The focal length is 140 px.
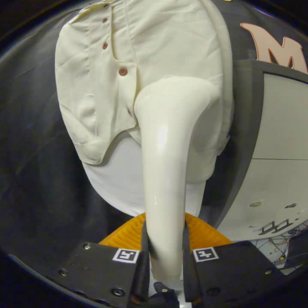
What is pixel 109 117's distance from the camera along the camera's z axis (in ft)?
0.759

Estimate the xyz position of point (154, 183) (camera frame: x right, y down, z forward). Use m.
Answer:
(0.000, 0.026, 0.102)

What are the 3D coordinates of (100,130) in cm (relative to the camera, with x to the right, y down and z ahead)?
(-10.5, -5.3, 25.6)

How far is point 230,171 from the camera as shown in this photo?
21.6cm

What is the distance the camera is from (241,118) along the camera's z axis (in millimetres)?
150

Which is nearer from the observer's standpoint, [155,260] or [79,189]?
[155,260]

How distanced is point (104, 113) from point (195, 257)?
25.6cm

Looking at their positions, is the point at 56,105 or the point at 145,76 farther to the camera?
the point at 56,105

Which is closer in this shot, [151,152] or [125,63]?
[151,152]

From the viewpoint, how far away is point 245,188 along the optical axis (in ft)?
0.731

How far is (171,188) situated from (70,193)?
585mm

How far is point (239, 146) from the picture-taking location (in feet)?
0.583

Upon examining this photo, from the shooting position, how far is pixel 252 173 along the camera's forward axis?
192 millimetres

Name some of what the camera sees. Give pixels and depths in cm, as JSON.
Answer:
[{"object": "white form", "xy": [118, 183], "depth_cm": 32.9}, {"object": "shirt", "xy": [148, 55], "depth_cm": 14.1}]

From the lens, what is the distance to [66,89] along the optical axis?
0.754ft

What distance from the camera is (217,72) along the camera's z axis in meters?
0.122

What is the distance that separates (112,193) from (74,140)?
0.612 ft

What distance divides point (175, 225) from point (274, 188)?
0.248m
